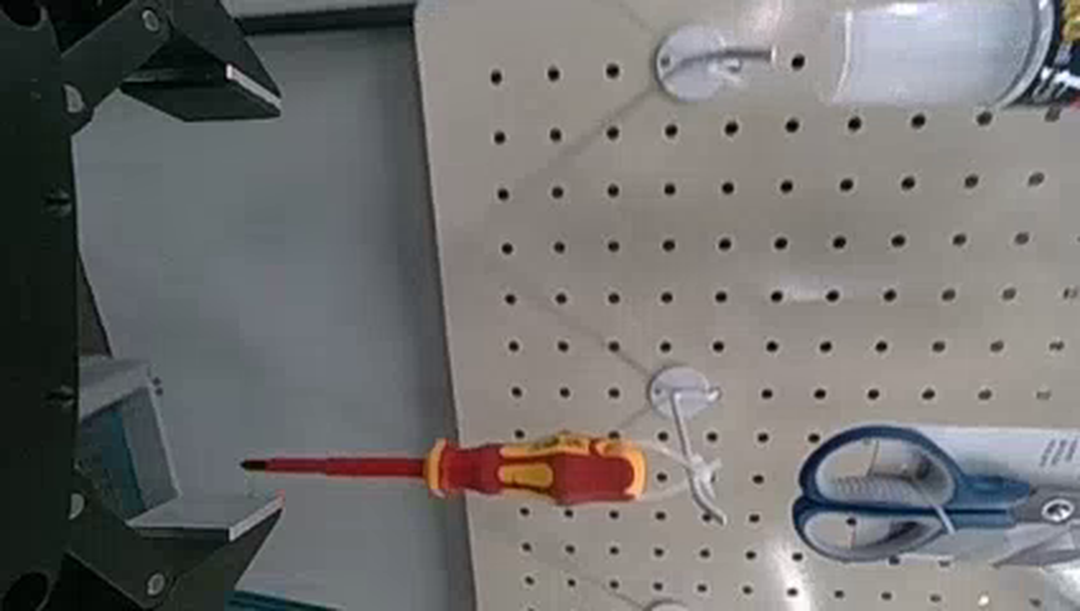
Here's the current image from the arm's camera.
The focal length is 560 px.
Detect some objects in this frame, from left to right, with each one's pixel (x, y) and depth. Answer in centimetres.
1. red yellow screwdriver: [571, 469]; 24.2 cm
2. white wall hook: [681, 393]; 31.4 cm
3. white wall hook: [691, 64]; 25.9 cm
4. beige pegboard: [831, 271]; 28.6 cm
5. blue scissors: [859, 520]; 24.8 cm
6. clear plastic bottle: [908, 52]; 16.5 cm

